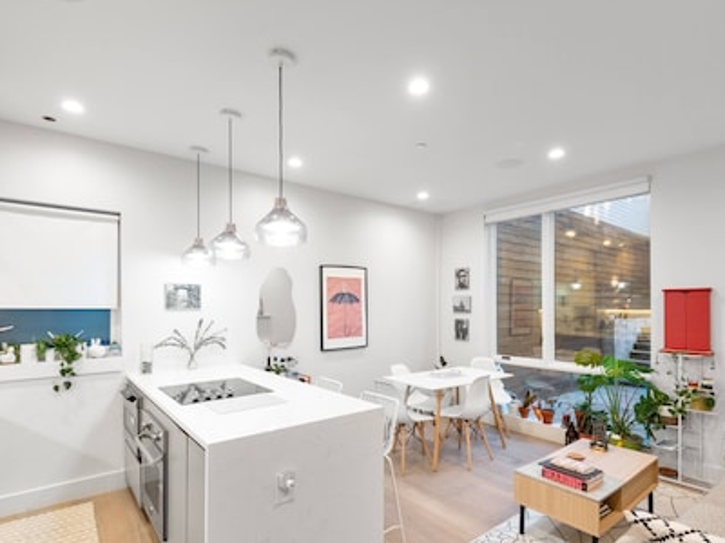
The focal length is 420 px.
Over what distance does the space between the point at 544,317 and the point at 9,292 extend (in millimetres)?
5013

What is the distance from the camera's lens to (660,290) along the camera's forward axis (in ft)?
12.6

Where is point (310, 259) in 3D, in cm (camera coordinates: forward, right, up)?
(467, -56, 11)

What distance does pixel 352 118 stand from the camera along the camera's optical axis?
10.0 feet

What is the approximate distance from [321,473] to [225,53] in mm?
2203

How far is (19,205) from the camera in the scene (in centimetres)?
318

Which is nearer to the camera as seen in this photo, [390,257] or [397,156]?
[397,156]

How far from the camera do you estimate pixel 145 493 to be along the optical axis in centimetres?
264

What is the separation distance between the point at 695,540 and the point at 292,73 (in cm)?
282

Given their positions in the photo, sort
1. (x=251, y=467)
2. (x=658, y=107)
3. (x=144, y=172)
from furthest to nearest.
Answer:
(x=144, y=172)
(x=658, y=107)
(x=251, y=467)

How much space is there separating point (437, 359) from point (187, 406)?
4.18 metres

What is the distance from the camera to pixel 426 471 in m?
3.75

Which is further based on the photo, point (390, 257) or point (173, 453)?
point (390, 257)

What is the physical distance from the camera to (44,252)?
128 inches

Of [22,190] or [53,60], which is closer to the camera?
[53,60]

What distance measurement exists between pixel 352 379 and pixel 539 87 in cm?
355

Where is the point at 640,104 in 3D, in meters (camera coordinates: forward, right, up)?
(2.84, 1.86, 1.10)

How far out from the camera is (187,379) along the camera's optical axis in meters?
3.17

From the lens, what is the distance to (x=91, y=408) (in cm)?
330

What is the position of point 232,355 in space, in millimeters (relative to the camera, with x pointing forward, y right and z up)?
(4028, -1233, -821)

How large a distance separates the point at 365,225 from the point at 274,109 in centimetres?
240

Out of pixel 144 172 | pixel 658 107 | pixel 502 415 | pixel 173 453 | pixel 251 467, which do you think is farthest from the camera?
pixel 502 415

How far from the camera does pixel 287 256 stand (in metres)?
4.46
